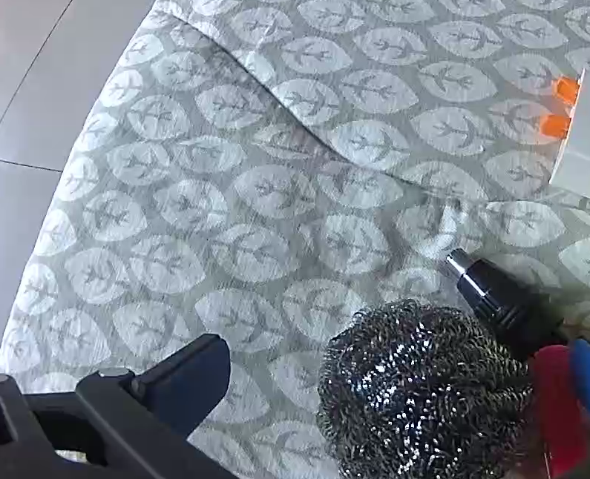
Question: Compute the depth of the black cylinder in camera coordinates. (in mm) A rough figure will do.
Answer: 144

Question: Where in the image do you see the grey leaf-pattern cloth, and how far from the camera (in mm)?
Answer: (355,61), 197 millimeters

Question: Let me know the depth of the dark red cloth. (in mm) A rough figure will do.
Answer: No dark red cloth in this image.

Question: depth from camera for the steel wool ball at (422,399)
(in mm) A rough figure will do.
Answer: 108

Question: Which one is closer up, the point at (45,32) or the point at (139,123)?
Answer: point at (139,123)

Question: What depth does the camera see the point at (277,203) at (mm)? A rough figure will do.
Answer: 178

